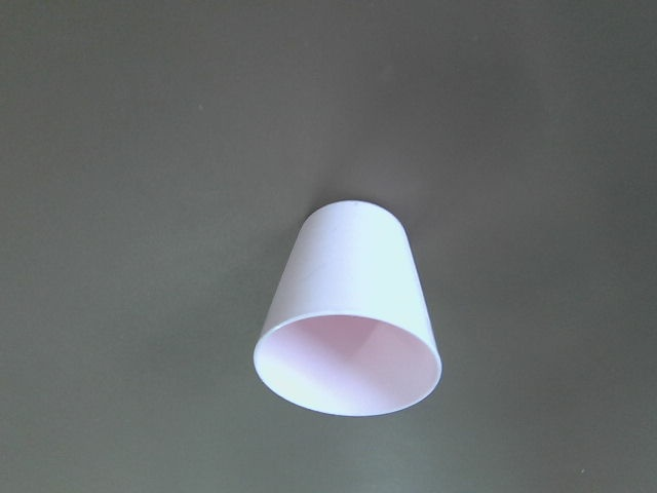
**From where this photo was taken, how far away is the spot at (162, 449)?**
46.2 centimetres

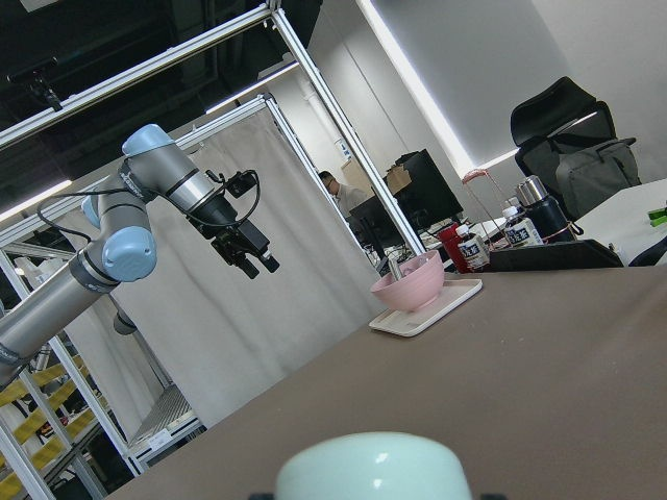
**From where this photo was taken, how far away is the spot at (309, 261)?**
196.8 centimetres

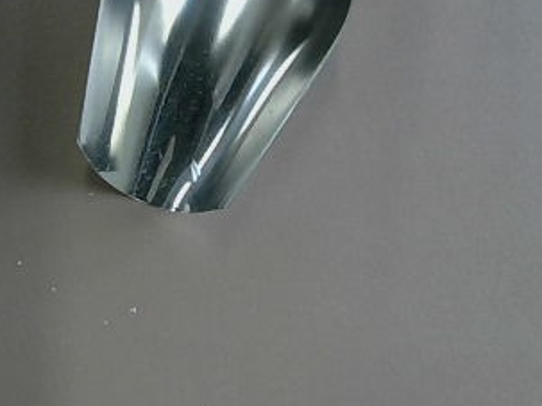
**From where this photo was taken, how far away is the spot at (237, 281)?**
36.3 centimetres

